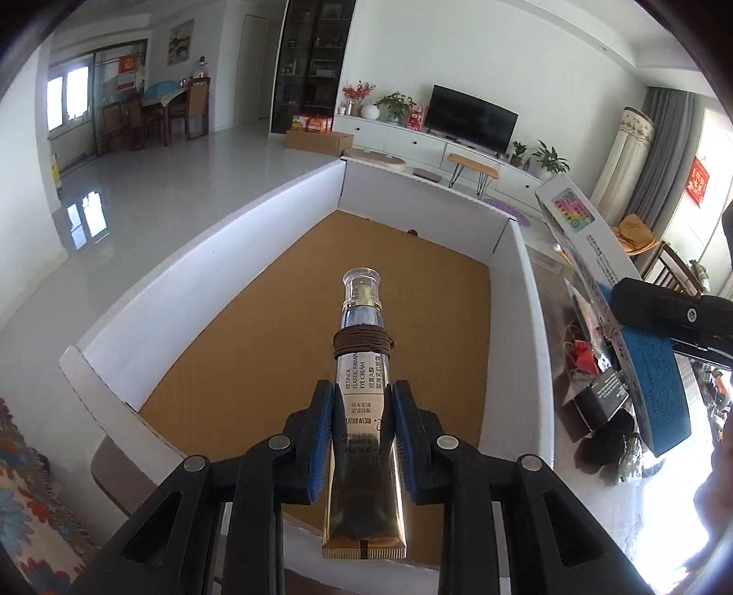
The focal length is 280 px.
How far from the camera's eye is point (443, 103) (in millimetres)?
2096

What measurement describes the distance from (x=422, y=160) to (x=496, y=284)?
2607mm

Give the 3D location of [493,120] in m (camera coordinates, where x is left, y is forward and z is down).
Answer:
(-1.309, 2.023, -1.938)

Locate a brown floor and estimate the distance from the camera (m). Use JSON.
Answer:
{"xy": [428, 320], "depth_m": 0.337}

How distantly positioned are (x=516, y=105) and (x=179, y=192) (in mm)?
3119

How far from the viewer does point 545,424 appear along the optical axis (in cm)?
15.0

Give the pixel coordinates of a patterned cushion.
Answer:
(28, 504)

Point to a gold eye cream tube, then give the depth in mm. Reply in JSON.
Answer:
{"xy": [363, 394], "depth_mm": 118}

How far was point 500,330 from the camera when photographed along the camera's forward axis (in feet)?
1.01

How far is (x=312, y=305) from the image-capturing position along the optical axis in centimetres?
32.3

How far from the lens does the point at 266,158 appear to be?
89.31 inches

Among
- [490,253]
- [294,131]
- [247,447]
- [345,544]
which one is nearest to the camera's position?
[345,544]

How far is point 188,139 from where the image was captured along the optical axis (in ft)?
9.17

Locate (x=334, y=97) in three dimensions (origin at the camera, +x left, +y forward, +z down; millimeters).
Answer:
(266, 2321, -2355)

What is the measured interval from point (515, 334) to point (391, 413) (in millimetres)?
205

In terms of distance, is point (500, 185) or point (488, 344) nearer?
point (488, 344)

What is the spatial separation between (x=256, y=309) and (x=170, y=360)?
11.4 centimetres

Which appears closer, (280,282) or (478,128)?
(280,282)

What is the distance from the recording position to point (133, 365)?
0.591ft

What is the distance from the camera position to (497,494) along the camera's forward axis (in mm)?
65
